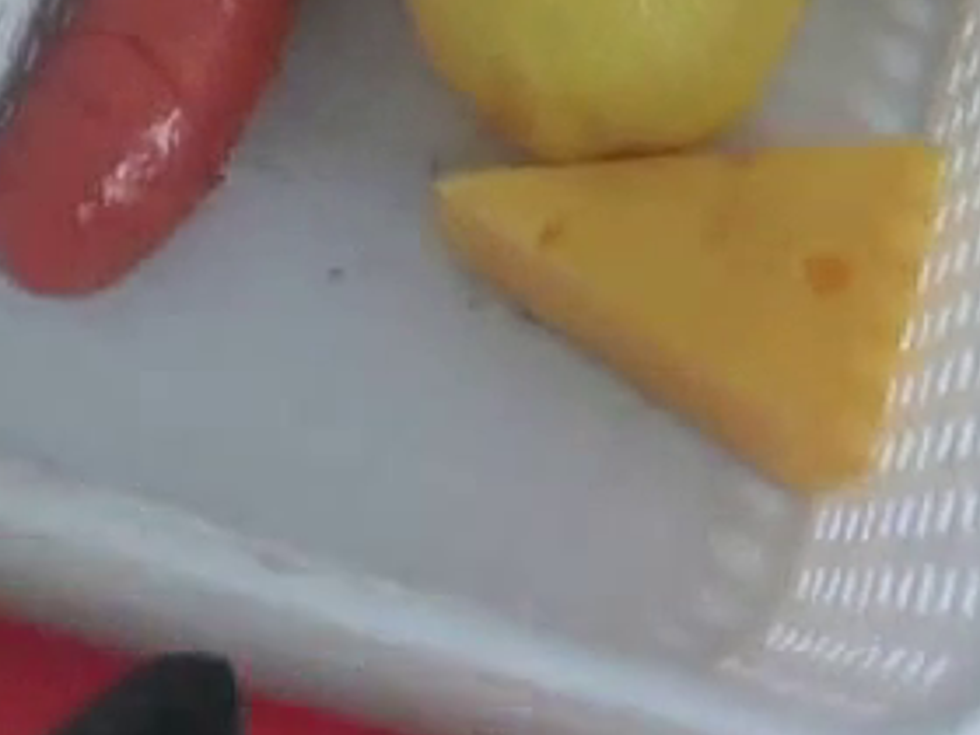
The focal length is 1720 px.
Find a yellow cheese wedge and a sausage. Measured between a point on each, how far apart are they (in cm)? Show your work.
Yellow cheese wedge: at (743, 285), depth: about 23.8 cm
Sausage: at (127, 117), depth: about 23.3 cm
Offset in the image plane: about 8.6 cm
Depth offset = 23.8 - 23.3 = 0.5 cm
Total distance = sqrt(offset in the image plane^2 + depth offset^2) = sqrt(8.6^2 + 0.5^2) = 8.6 cm
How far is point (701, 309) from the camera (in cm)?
23.7
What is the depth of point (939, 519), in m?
0.204
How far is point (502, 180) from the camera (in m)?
0.237
